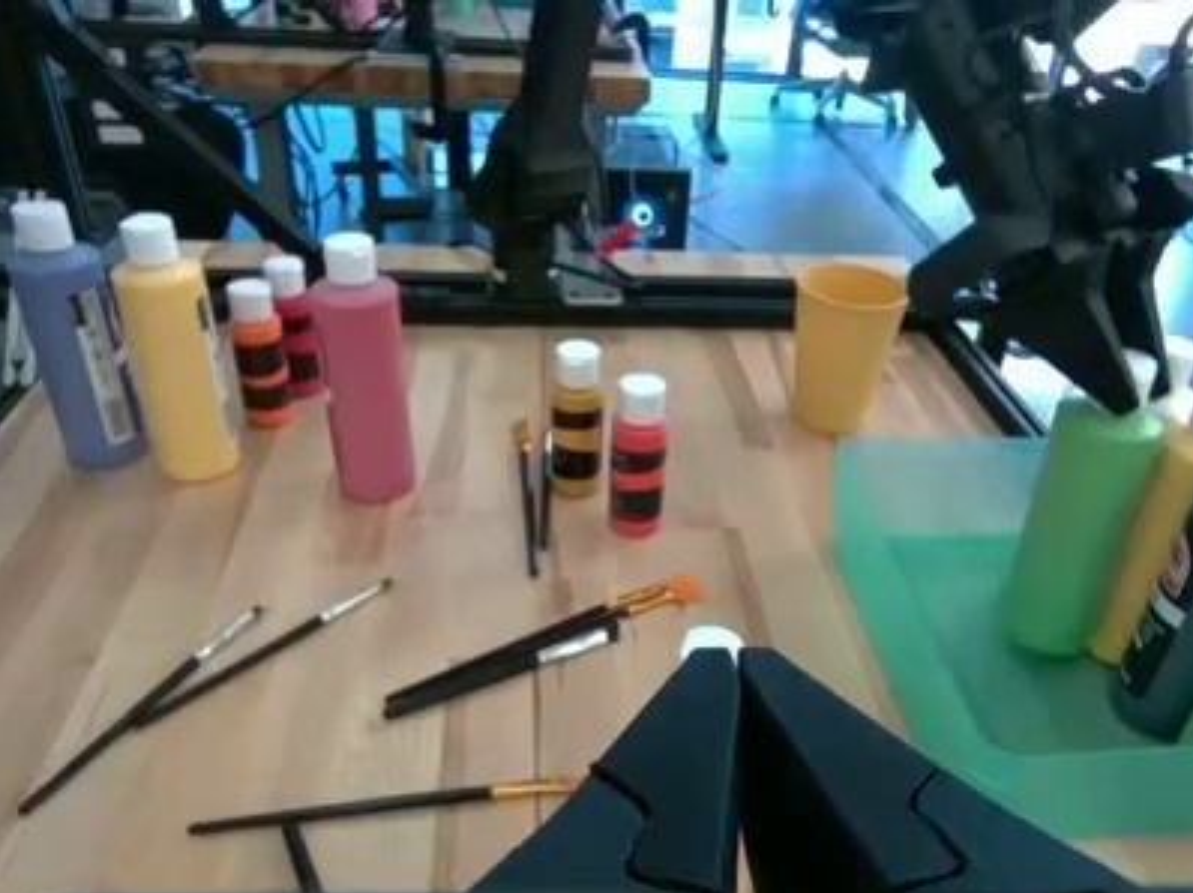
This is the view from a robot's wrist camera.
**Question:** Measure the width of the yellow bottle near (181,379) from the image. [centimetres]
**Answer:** ~4.8 centimetres

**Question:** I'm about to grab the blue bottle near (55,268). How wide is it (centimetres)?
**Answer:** ~5.1 centimetres

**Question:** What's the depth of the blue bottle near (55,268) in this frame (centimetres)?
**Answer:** ~54.7 centimetres

